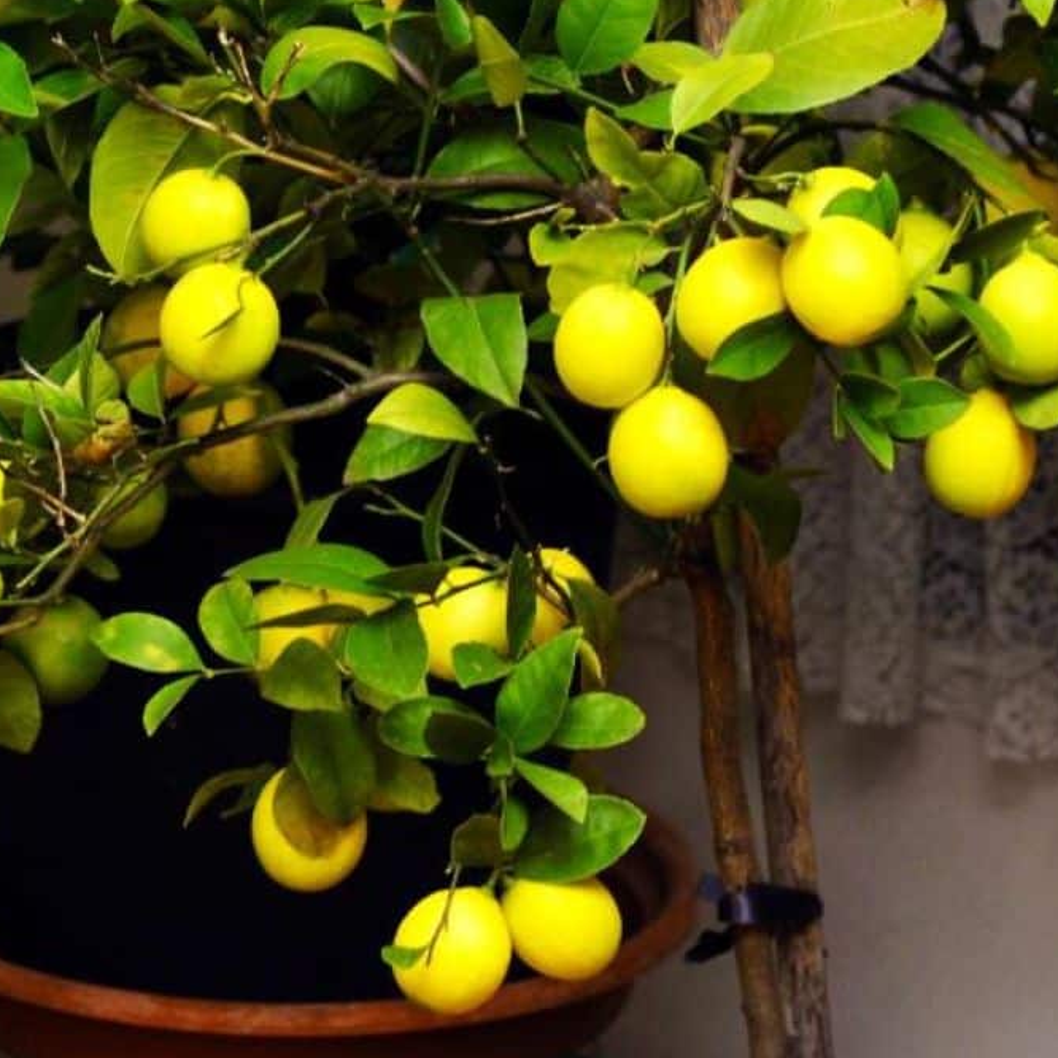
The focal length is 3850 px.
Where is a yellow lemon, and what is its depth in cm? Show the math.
Position in the image: (668, 453)
Endpoints: (656, 389), (677, 518)
Apparent size = sqrt((677 - 656)^2 + (518 - 389)^2) = 131 px
True size ≈ 5.4 cm
Distance from the camera = focal length * true size / apparent size = 3850 * 5.4 / 131 = 158.7 cm
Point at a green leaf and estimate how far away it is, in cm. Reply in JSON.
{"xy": [836, 32], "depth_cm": 161.9}
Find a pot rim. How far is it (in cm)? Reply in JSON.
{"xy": [293, 1012], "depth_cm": 199.1}
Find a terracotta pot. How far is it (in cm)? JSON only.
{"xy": [294, 1030], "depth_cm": 198.6}
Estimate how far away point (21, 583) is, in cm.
176.3
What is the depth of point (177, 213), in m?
1.699
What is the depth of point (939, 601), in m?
2.474
